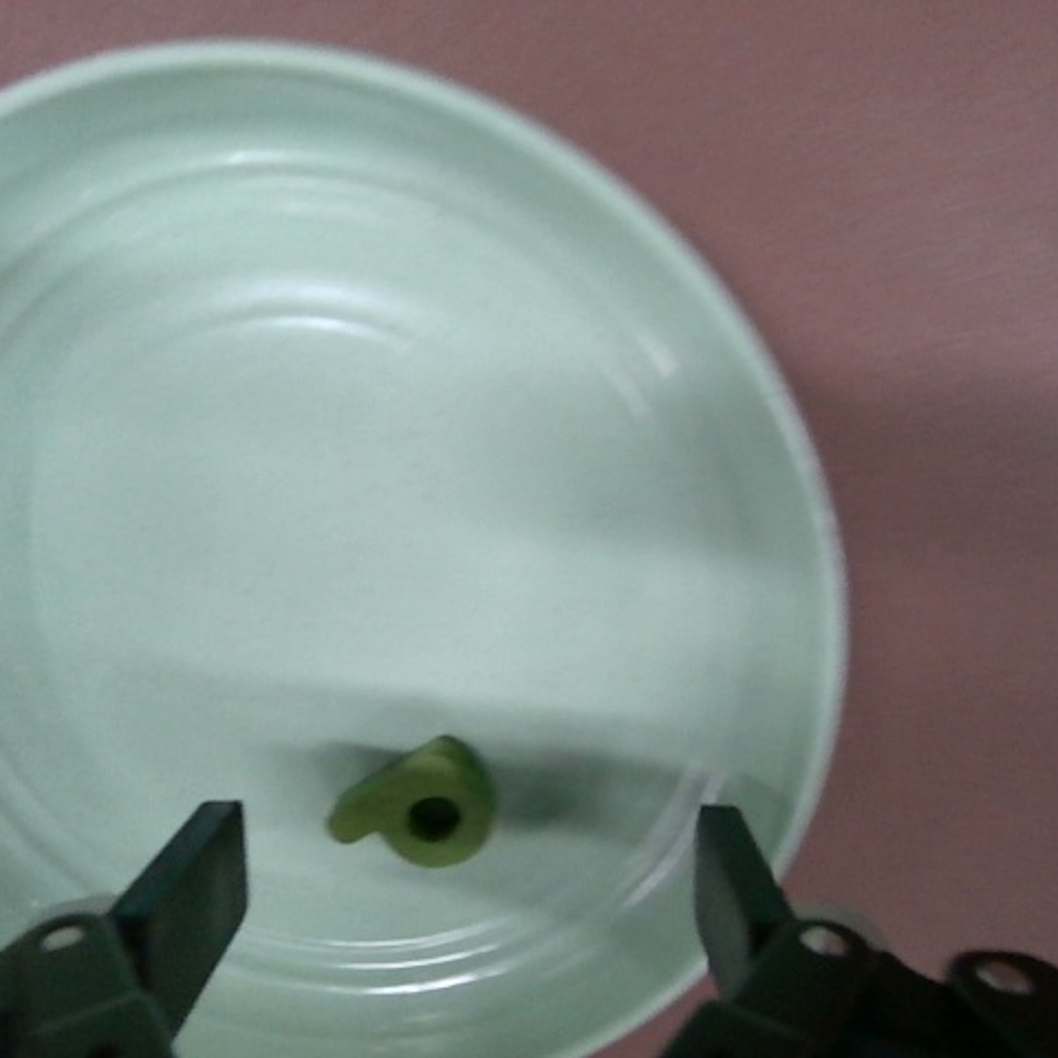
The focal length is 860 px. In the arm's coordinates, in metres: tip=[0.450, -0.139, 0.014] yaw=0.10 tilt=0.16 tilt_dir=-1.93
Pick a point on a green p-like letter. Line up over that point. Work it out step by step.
Green p-like letter: pixel (430, 803)
Spot straight below the gripper: (474, 836)
Gap right in the picture ≈ -0.010 m
Gap up in the picture ≈ 0.004 m
Picture right, in the arm's axes = (cos(yaw), sin(yaw)) = (cos(0.10), sin(0.10)) = (0.995, 0.100)
Picture up, in the arm's axes = (-sin(yaw), cos(yaw)) = (-0.100, 0.995)
Move = gap right × picture right + gap up × picture up = -0.010 × (0.995, 0.100) + 0.004 × (-0.100, 0.995) = (-0.010, 0.003) m
Goal = tip + move = (0.450, -0.139) + (-0.010, 0.003) = (0.440, -0.136) m
Length of the move = √((-0.010)² + 0.003²) = 0.010 m
Lined up before moving (within 0.02 m)? 0.010 < 0.02, so yes
